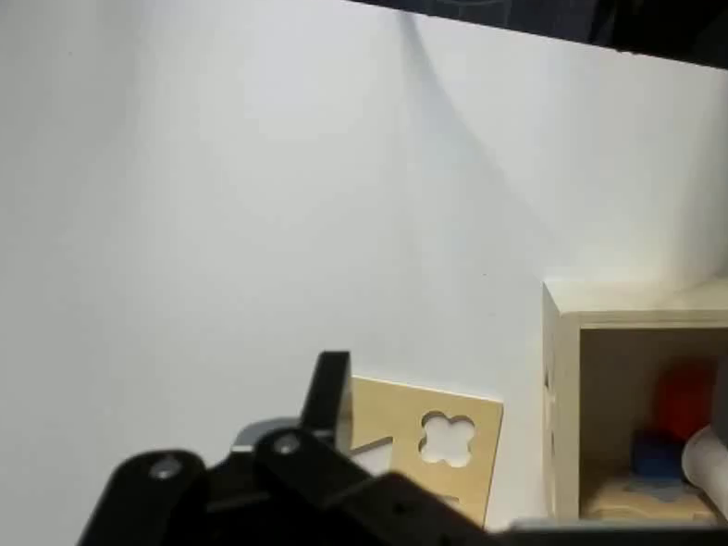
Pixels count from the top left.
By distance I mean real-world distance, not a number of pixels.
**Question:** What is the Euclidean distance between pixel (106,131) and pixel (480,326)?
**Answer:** 300 millimeters

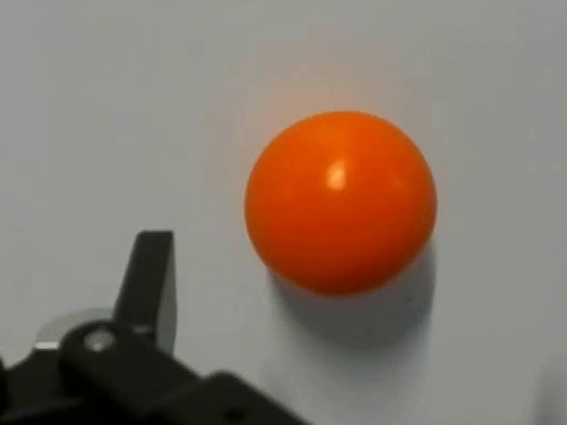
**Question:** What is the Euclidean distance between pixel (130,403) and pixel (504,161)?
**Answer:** 170 millimeters

